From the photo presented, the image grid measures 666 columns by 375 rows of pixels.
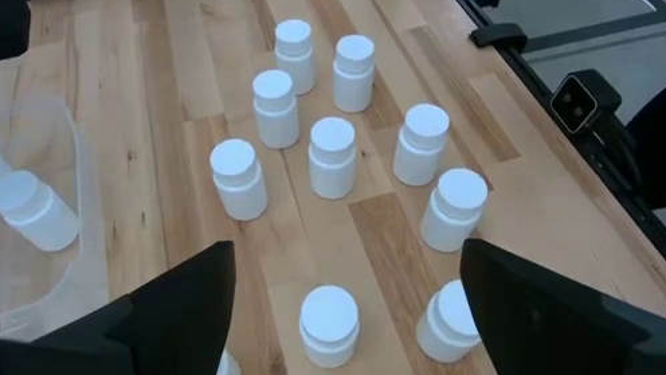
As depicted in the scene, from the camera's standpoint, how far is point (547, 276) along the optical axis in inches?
3.34

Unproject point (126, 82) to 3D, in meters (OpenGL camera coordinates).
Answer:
(-0.235, 0.119, -0.484)

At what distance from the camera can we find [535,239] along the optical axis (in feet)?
1.240

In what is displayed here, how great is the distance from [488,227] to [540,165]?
0.299 feet

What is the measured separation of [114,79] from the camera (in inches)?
19.15

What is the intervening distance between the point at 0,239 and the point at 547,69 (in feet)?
5.853

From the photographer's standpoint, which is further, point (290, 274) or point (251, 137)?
point (251, 137)

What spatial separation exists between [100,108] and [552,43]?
5.858 feet

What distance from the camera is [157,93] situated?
0.474m

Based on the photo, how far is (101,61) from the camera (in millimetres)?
504

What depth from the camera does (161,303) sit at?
2.75 inches

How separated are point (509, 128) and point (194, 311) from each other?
1.410 feet

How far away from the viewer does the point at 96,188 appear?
0.404m

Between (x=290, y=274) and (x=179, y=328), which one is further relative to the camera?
(x=290, y=274)

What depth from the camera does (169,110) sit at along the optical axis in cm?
46.0

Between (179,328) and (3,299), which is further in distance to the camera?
(3,299)

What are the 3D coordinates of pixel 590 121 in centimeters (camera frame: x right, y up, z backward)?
(23.6, 6.0, -40.7)

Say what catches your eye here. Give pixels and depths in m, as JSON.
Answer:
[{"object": "pale bottle", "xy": [32, 207], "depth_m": 0.319}, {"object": "bin", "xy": [87, 227], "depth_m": 0.378}]
